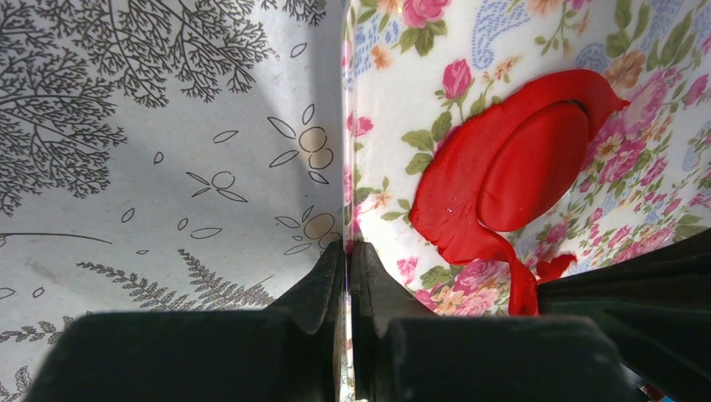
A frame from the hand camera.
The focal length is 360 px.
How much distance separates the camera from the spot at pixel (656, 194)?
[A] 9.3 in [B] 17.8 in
A
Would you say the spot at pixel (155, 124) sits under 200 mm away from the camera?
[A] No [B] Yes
B
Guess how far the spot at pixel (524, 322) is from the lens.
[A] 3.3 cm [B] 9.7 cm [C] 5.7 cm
A
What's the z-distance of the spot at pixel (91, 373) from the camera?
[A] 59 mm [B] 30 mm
B
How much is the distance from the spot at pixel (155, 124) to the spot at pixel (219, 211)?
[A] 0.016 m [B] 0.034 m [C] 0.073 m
B
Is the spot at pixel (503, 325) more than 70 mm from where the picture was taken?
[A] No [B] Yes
A
